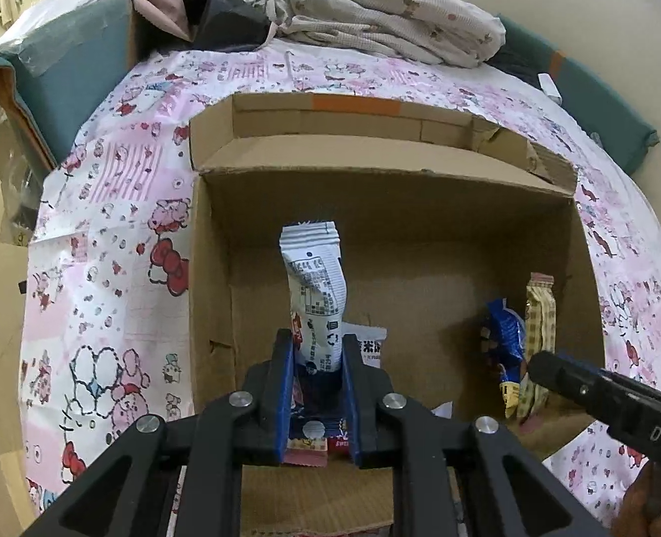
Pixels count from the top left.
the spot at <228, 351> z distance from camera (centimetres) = 19.2
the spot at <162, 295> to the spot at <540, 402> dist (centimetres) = 30.1
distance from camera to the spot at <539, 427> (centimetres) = 17.3
